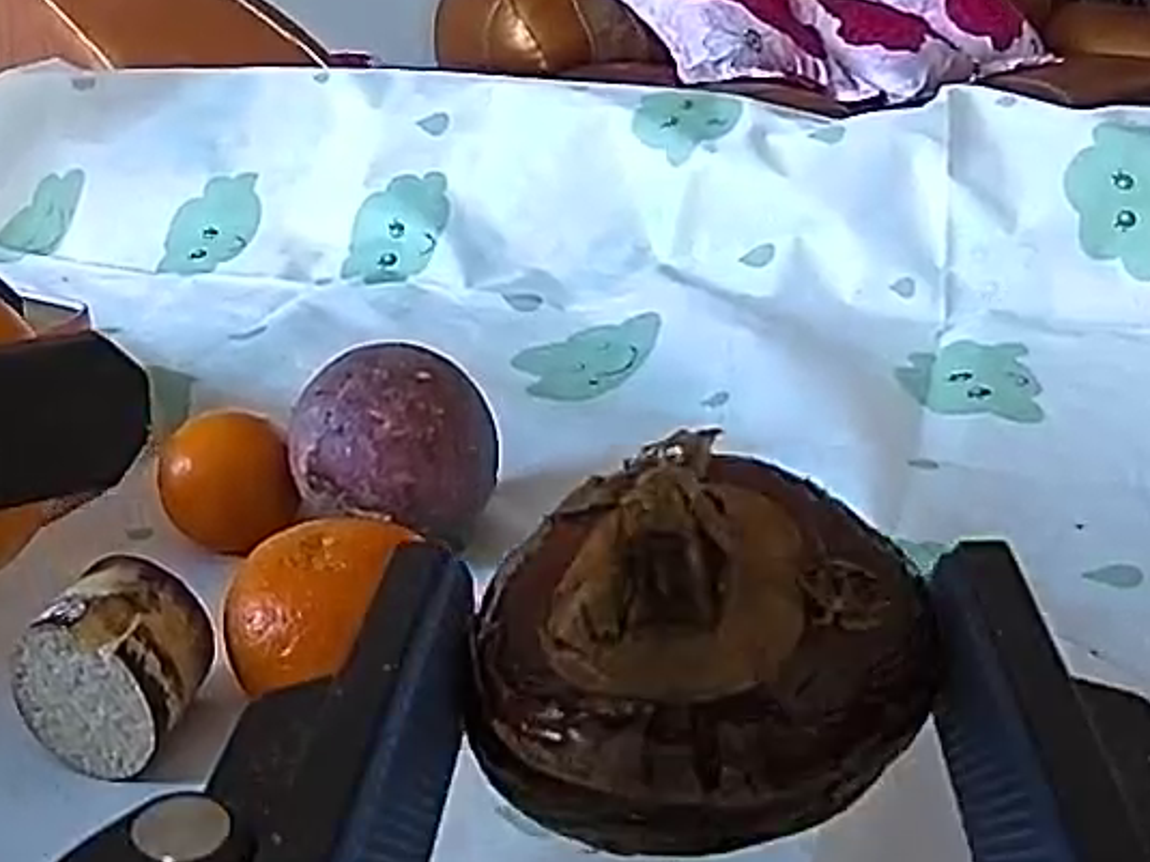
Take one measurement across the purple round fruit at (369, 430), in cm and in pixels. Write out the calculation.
Actual span ≈ 4.9 cm
Opposite edges: (292, 413), (498, 460)
Apparent span = √((498 - 292)² + (460 - 413)²) = 211 px
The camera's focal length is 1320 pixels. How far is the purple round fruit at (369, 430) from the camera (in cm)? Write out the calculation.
Depth = focal length × actual span / apparent span = 1320 × 4.9 / 211 = 30.7 cm
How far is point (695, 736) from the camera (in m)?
0.100
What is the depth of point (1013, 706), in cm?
9.3
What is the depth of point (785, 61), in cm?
271.7
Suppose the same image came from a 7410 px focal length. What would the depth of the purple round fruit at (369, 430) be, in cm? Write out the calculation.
Depth = focal length × actual span / apparent span = 7410 × 4.9 / 211 = 172.1 cm
